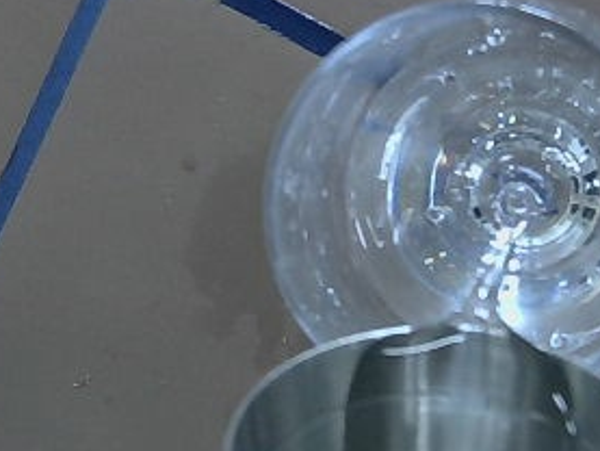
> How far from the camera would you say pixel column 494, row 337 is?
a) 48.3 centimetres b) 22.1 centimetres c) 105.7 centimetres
b
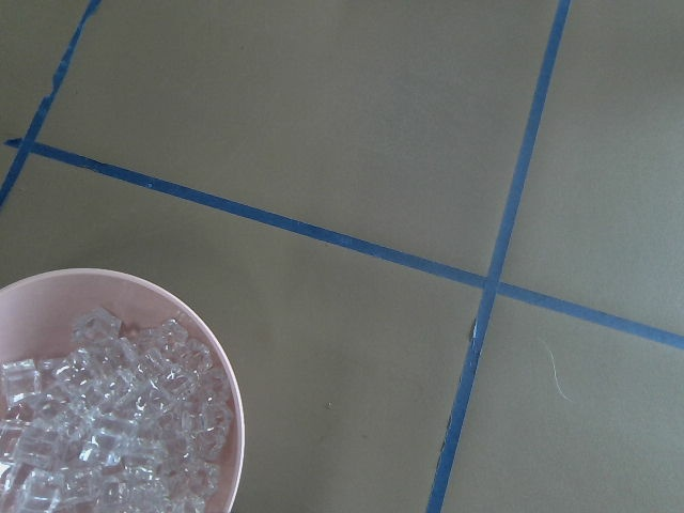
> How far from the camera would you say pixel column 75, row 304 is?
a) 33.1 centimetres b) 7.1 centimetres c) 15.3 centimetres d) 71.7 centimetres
a
